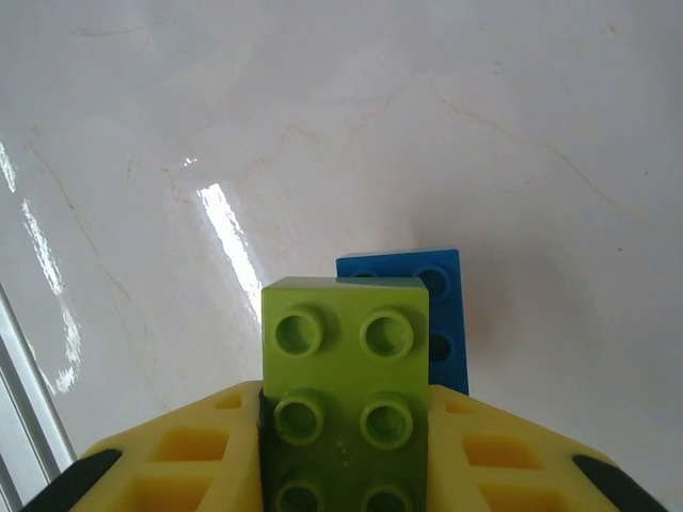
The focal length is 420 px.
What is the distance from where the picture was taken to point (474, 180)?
0.15 metres

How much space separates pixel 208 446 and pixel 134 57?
171 millimetres

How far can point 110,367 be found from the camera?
0.631ft

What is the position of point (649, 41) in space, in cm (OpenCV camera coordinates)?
(10.5, -7.3, 14.0)

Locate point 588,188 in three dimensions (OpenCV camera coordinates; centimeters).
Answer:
(8.9, -2.4, 14.8)

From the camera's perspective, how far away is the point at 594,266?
149 millimetres

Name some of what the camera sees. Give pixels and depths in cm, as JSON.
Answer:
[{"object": "blue brick", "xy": [447, 321], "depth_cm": 11.0}, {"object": "lime green lego brick", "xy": [344, 353], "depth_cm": 7.5}]

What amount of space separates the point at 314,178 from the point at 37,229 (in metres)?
0.14

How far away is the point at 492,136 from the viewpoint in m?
0.15

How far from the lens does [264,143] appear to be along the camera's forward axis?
169 millimetres

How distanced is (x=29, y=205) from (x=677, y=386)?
0.28 meters

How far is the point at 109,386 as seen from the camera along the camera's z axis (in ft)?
0.63

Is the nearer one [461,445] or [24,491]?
[461,445]

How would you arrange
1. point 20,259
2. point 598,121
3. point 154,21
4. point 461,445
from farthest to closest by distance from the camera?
point 20,259, point 154,21, point 598,121, point 461,445

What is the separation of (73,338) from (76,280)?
28 millimetres

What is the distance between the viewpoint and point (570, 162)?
14.8 cm

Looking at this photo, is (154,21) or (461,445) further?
(154,21)

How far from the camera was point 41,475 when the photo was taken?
0.21 meters
